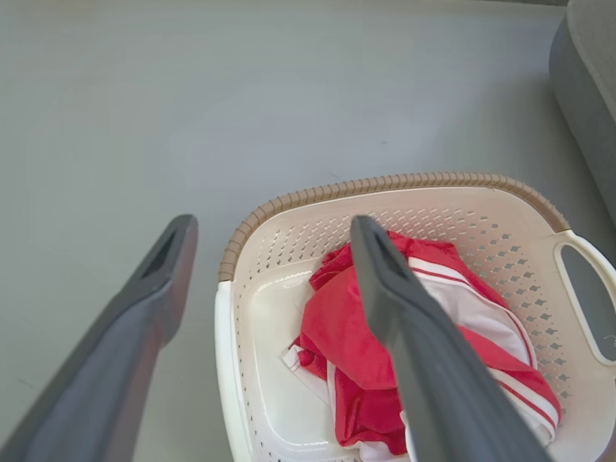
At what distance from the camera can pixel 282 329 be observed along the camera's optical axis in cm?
38.7

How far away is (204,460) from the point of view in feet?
1.105

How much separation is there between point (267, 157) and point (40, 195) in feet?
0.807

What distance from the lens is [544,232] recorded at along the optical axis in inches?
13.61

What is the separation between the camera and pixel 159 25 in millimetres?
461

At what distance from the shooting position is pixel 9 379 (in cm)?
31.0

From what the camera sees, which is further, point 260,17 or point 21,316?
point 260,17

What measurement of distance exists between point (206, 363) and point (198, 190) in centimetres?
17.8

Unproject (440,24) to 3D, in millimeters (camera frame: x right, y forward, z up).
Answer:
(202, 594, 316)

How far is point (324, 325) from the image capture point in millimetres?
351

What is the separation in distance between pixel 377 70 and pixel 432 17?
0.156m

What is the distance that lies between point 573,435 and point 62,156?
51.8 centimetres

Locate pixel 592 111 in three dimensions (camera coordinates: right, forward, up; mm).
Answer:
(342, 490, 145)

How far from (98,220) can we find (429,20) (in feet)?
1.810

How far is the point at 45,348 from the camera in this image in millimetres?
325

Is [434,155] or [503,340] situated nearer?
[503,340]

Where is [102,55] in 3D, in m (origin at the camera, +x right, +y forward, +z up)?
(-0.248, 0.426, 0.213)

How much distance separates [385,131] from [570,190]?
261mm

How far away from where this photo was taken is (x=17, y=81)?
38.8cm

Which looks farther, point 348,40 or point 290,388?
point 348,40

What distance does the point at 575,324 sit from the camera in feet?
1.099
